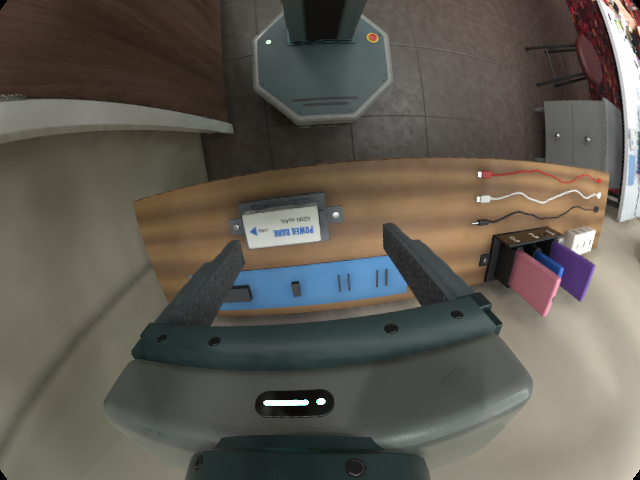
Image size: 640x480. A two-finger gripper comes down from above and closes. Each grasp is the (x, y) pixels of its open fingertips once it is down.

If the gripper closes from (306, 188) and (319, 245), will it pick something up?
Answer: Yes

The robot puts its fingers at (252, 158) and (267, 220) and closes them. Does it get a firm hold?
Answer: No

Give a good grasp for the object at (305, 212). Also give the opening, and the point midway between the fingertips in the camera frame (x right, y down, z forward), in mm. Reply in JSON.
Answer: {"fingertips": [[292, 185], [293, 245]], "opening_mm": 84, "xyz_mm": [-36, -31, 317]}

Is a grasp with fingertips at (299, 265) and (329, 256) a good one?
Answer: No

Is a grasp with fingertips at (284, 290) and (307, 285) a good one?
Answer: Yes

